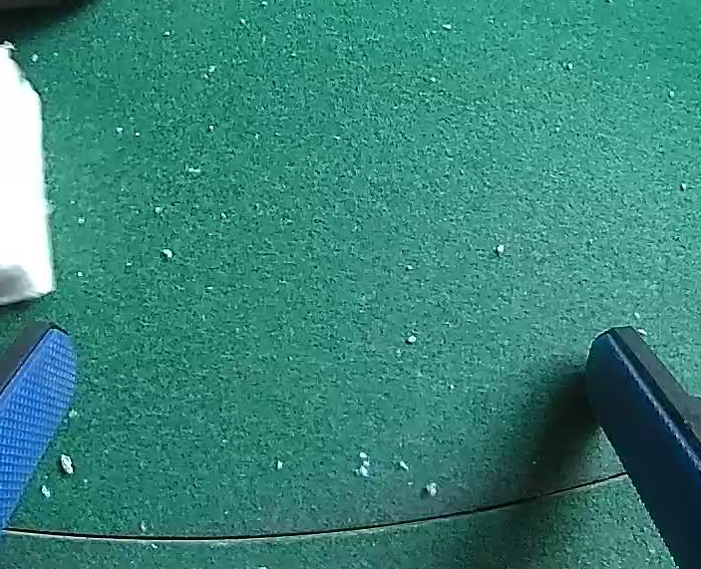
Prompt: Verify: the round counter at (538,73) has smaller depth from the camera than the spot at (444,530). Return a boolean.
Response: False

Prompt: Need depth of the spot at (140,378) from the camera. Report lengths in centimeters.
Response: 12.0 centimeters.

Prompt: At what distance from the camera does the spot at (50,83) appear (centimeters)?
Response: 14.5 centimeters.

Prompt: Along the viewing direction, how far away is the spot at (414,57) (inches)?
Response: 6.0 inches.

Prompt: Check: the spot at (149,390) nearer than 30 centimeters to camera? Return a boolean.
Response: True

